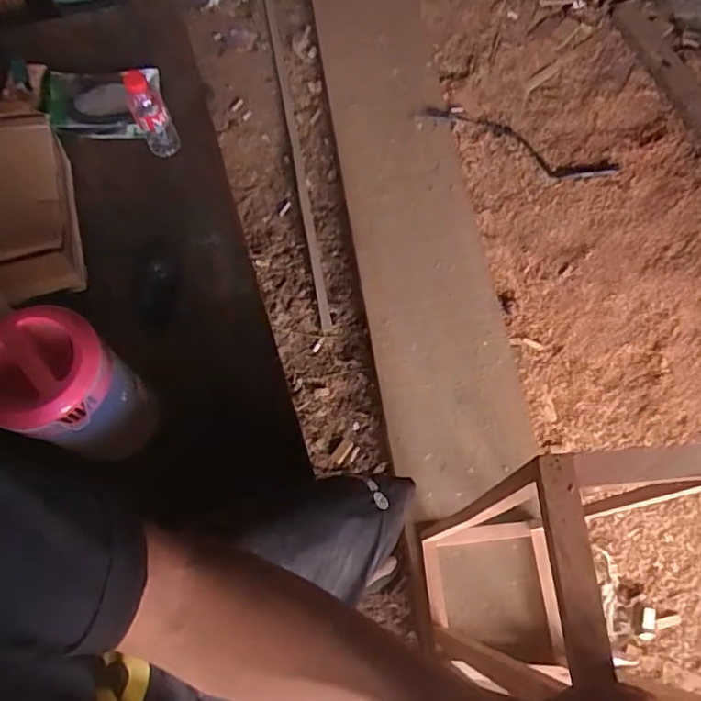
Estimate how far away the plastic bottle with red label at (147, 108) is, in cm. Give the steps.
Opposite edges: (130, 69), (170, 156)
Physical size ≈ 14.7 cm
Apparent size = √((170 − 130)² + (156 − 69)²) = 96 px
Focal length ≈ 580 px
Depth = focal length × physical size / apparent size = 580 × 14.7 / 96 = 88.8 cm
